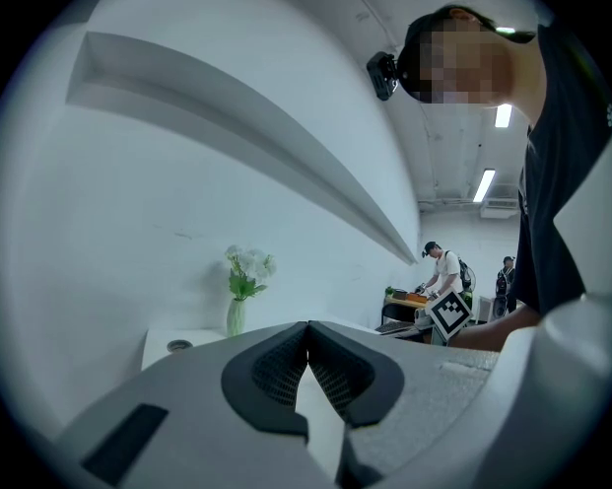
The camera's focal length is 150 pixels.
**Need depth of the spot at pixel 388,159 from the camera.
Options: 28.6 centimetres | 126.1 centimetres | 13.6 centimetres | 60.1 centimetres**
126.1 centimetres

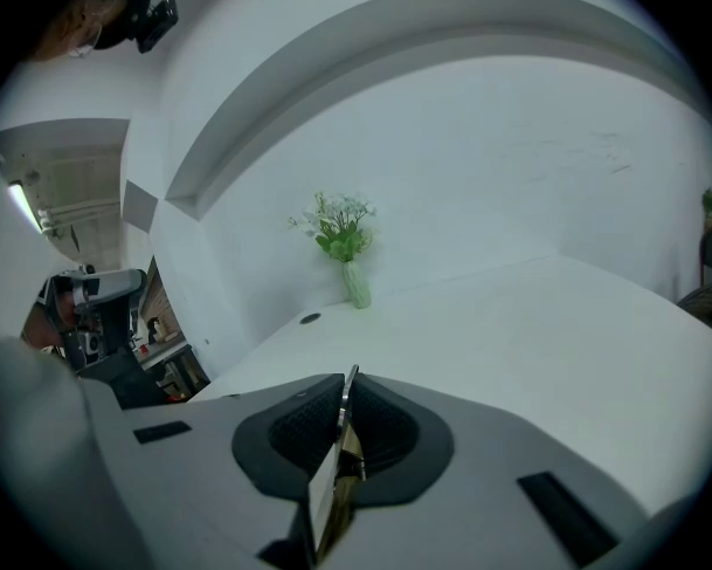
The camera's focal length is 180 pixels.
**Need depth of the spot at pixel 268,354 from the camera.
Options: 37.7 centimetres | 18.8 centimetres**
37.7 centimetres

